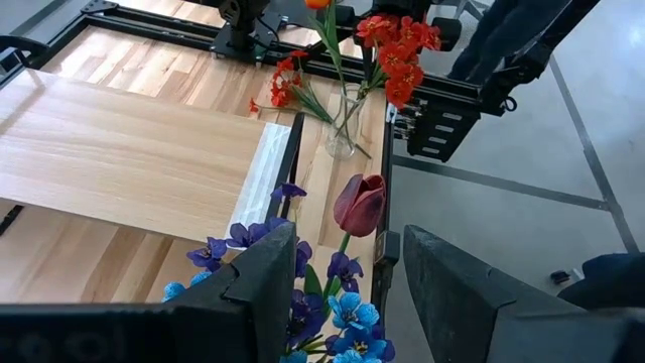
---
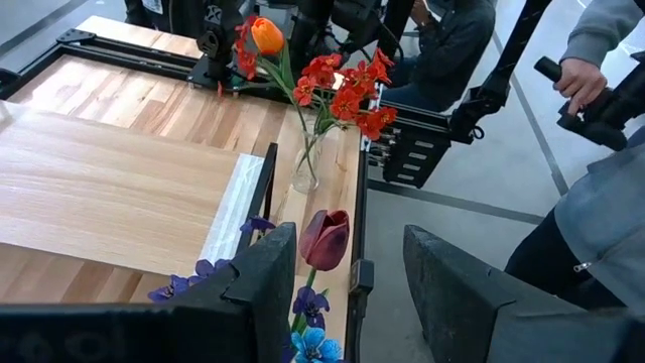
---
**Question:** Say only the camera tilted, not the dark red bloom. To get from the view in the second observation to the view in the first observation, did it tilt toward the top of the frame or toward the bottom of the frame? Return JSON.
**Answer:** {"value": "toward the top of the frame"}

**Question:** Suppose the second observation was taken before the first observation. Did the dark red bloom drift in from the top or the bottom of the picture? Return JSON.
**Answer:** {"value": "the top"}

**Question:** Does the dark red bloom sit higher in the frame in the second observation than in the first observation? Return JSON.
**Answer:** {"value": "yes"}

